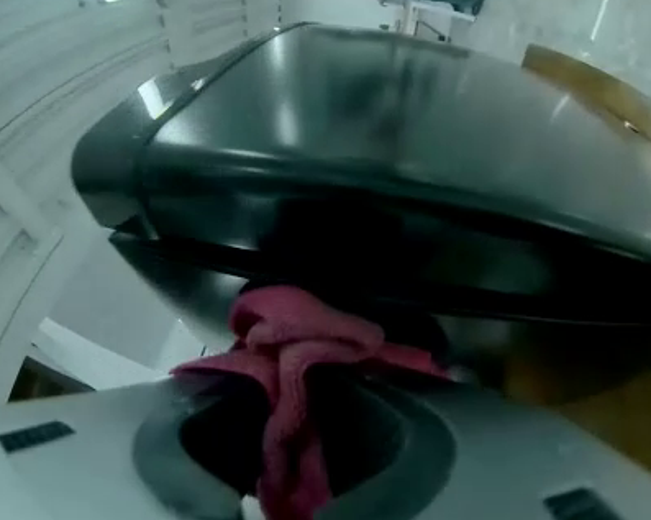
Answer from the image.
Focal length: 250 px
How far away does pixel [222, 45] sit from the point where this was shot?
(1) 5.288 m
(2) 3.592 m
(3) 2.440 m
3
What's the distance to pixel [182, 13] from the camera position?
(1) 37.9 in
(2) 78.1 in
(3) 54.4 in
3
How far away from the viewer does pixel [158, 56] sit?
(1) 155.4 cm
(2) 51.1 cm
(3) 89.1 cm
1
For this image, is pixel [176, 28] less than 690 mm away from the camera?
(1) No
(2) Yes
1
